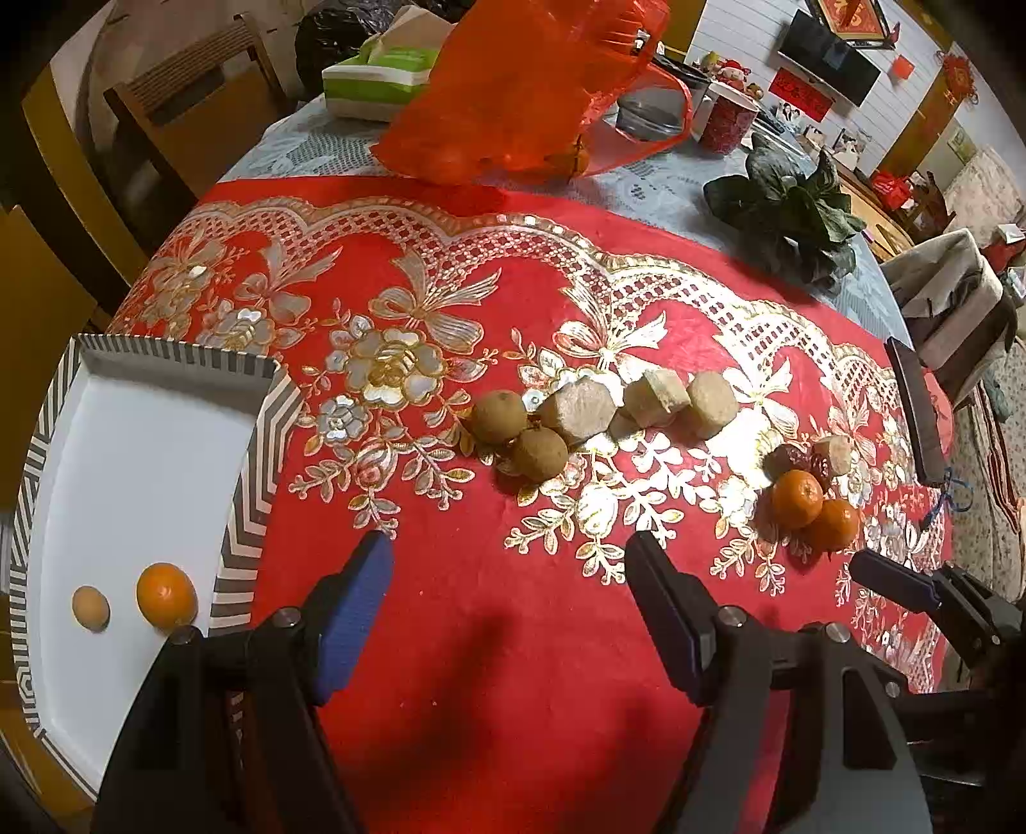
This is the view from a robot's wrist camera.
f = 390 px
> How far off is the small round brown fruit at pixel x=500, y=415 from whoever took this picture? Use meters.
0.170 m.
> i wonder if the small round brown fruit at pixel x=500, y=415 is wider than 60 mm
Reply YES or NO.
NO.
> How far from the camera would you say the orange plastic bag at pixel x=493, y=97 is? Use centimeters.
18.2 cm.
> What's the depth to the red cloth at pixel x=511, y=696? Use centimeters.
14.6 cm.
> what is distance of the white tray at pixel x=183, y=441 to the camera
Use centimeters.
16.4 cm.
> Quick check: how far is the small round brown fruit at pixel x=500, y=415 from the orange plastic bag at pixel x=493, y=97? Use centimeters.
20.4 cm.
